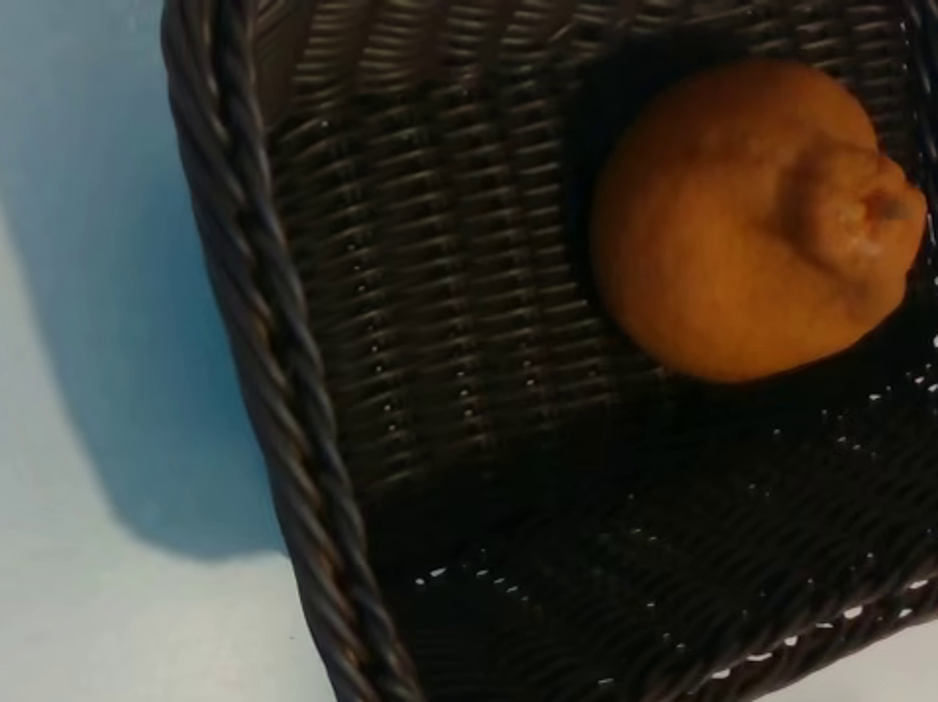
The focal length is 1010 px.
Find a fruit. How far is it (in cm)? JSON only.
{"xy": [754, 214], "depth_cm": 27.8}
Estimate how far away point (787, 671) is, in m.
0.27
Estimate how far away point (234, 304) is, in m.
0.21
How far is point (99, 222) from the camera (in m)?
0.28
